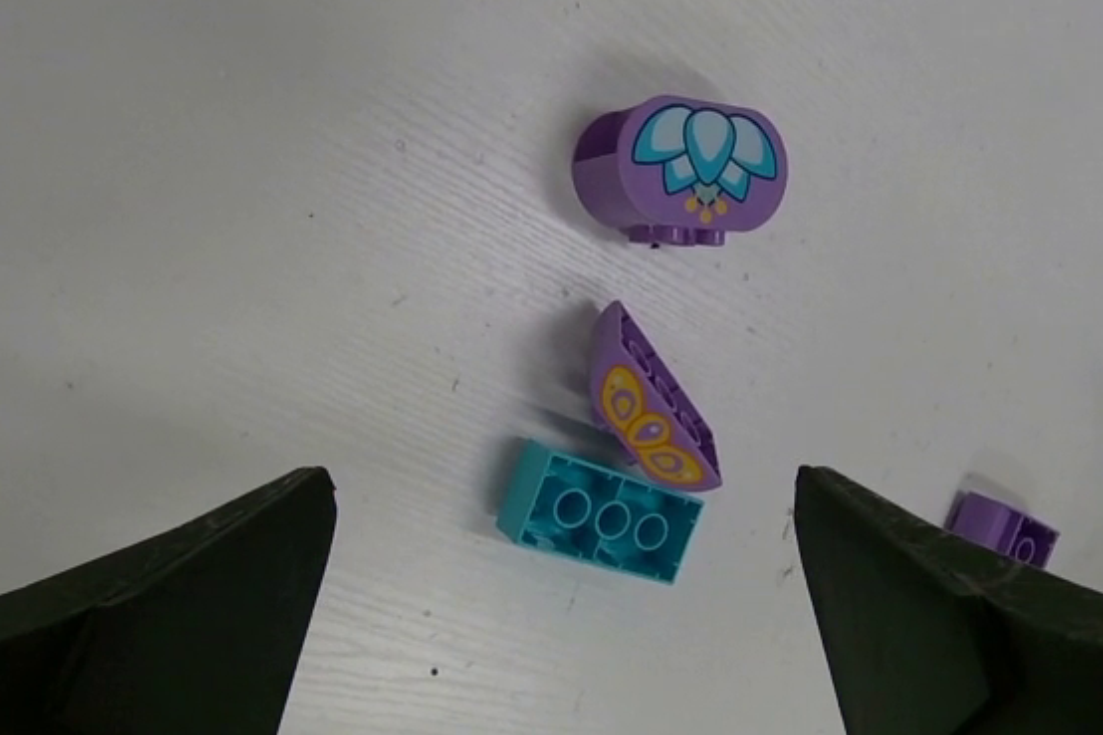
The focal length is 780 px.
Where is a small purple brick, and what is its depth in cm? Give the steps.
Position in the image: (978, 518)
Endpoints: (952, 506), (1052, 551)
Apparent size = √((1052 − 952)² + (551 − 506)²) = 110 px
Physical size ≈ 5.3 cm
Distance = focal length × physical size / apparent size = 780 × 5.3 / 110 = 37.6 cm
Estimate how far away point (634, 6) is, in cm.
25.2
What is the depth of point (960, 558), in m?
0.096
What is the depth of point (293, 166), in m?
0.215
